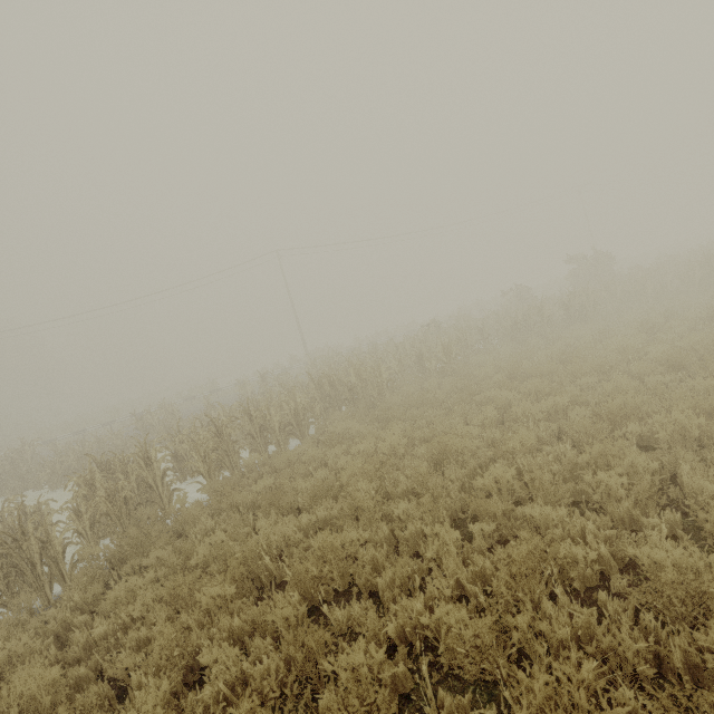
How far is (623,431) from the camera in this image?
586 cm

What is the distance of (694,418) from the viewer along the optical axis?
199 inches

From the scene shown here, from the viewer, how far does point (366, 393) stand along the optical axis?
42.9 feet

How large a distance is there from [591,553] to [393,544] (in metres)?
2.50

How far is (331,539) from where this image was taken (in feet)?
14.9

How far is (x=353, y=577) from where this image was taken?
4.70 metres

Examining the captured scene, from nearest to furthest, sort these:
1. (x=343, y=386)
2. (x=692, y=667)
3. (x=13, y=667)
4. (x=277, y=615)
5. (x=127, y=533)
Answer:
(x=692, y=667) < (x=277, y=615) < (x=13, y=667) < (x=127, y=533) < (x=343, y=386)

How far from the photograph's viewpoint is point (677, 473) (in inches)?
183

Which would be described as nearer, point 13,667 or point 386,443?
point 13,667

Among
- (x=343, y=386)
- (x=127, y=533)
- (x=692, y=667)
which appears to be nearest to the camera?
(x=692, y=667)

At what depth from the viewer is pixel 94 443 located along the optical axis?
16.8 metres

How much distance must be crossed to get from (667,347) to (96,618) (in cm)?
1277

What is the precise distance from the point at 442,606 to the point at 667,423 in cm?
443

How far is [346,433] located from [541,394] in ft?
16.4

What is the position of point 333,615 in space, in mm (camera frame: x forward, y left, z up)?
(3844, 258, -2781)

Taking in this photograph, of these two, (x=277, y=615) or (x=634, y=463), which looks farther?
(x=634, y=463)

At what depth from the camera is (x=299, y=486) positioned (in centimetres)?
716

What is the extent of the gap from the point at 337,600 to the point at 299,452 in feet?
17.4

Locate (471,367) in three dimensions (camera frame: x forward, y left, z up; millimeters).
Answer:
(13539, -4337, -402)

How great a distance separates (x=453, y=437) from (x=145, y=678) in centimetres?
506

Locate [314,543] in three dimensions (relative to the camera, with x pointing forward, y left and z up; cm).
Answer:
(468, 56, -245)
